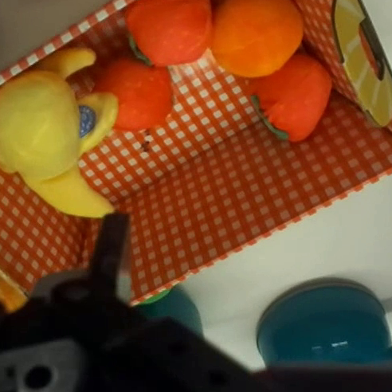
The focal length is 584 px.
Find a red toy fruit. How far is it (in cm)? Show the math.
Location: (140, 96)
Opposite edges: (131, 57), (134, 131)
Size in pixels = √((134 − 131)² + (131 − 57)²) = 74 px
Physical size ≈ 4.6 cm
Depth = focal length × physical size ÷ size in pixels = 584 × 4.6 ÷ 74 = 36.3 cm
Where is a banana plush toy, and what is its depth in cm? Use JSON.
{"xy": [33, 125], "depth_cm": 30.2}
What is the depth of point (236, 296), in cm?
54.3
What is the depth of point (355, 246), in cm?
52.4
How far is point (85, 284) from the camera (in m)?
0.118
